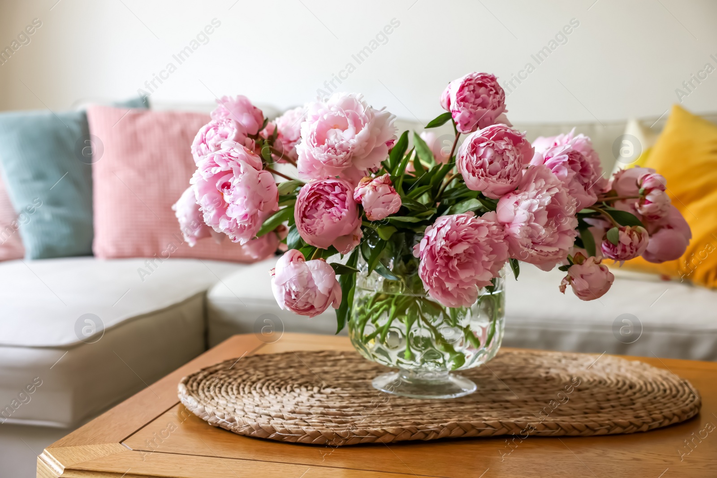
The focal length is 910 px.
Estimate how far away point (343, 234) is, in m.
0.903
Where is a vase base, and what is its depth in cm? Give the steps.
Position in the image: (424, 385)
Opposite edges: (371, 382), (475, 387)
Span in pixels = sqrt((475 - 371)^2 + (387 - 382)^2) = 104 px
True span: about 12.4 cm
Depth = focal length * true span / span in pixels = 910 * 12.4 / 104 = 108.5 cm
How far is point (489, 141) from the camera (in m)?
0.897
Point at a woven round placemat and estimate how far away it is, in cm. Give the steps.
Position in the image: (386, 419)
Opposite edges: (182, 401), (698, 397)
Span in pixels = sqrt((698 - 182)^2 + (401 - 397)^2) = 516 px
True span: about 60.7 cm
Depth = focal length * true span / span in pixels = 910 * 60.7 / 516 = 107.0 cm
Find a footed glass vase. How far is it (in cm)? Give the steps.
Position in the image: (420, 326)
Opposite edges: (358, 267), (475, 383)
Span in pixels = sqrt((475 - 358)^2 + (383 - 267)^2) = 165 px
True span: about 18.6 cm
Depth = focal length * true span / span in pixels = 910 * 18.6 / 165 = 102.6 cm
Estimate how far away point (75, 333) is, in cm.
141.8
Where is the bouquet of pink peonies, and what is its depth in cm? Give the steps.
Position in the image: (418, 201)
Opposite edges: (192, 183), (683, 219)
Span in pixels = sqrt((683 - 192)^2 + (219 - 183)^2) = 492 px
True span: about 49.9 cm
Depth = focal length * true span / span in pixels = 910 * 49.9 / 492 = 92.3 cm
